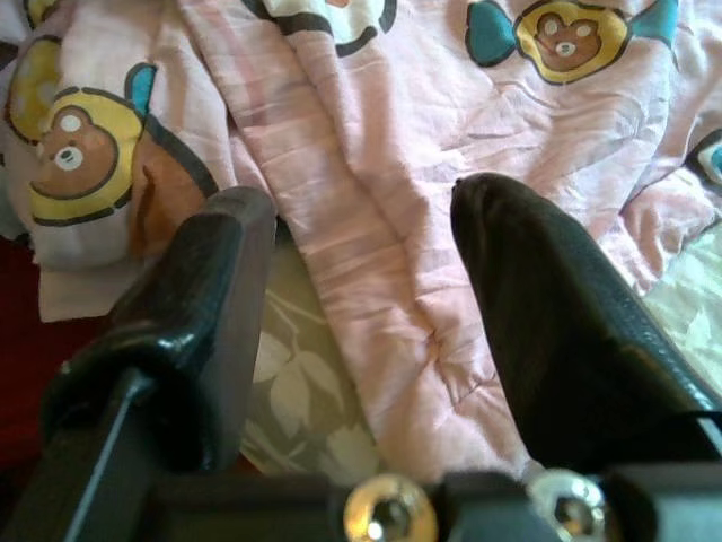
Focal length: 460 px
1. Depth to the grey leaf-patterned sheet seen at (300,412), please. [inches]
The depth is 10.4 inches.
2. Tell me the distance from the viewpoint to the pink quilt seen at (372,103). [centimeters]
The depth is 26.8 centimeters.
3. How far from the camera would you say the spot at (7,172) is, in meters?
Its depth is about 0.293 meters.
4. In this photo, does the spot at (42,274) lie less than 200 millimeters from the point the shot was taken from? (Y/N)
N.
